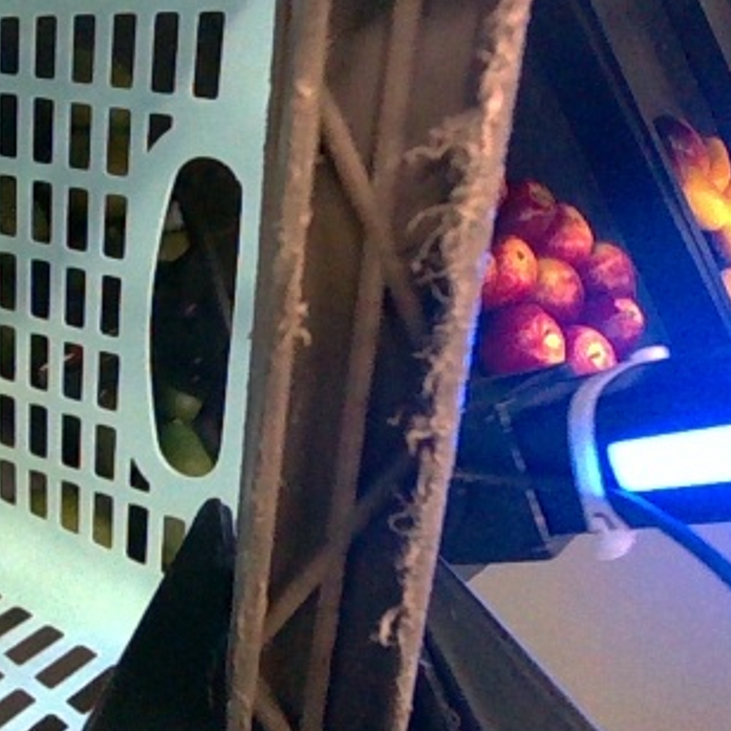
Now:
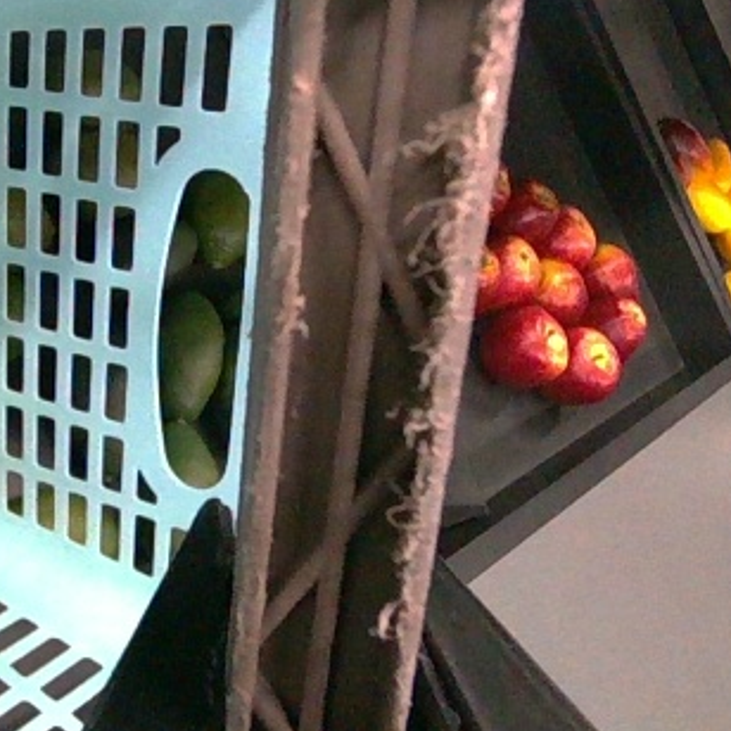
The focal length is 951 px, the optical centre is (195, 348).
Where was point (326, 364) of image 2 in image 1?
moved
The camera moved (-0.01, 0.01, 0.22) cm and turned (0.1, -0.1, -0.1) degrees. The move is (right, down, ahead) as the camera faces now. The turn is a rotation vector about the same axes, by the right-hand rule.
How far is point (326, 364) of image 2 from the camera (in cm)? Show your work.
In image 1: it moved, so can't triangulate
Depth by eye ≈ 6.6 cm
